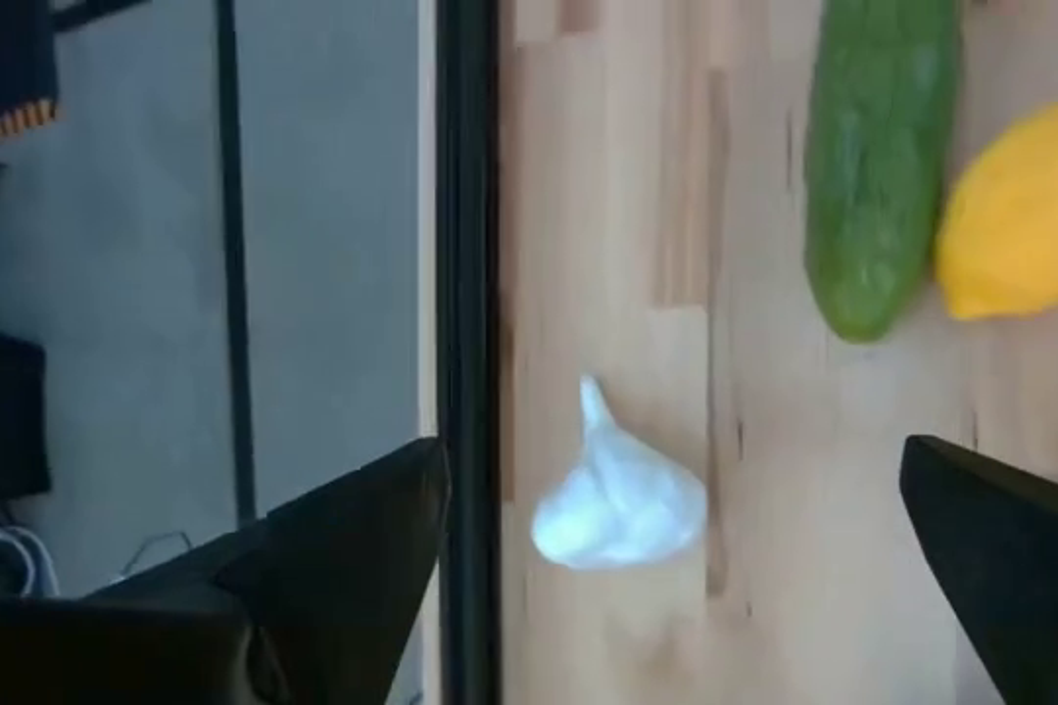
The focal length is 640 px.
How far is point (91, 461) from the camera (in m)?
1.863
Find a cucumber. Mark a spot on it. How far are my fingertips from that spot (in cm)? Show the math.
Where the fingertips would meet: pixel (676, 470), depth ≈ 11.0 cm
Cucumber: pixel (888, 55), depth ≈ 18.3 cm
Forward = object depth − fingertip depth = 18.3 − 11.0 = 7.3 cm
Right of the fingertips ≈ 6.9 cm
Down from the fingertips ≈ -10.7 cm
Distance = √(forward² + right² + down²) = √(7.3² + 6.9² + (-10.7)²) = 14.7 cm
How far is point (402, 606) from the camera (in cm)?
9.0
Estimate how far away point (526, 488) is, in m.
0.279
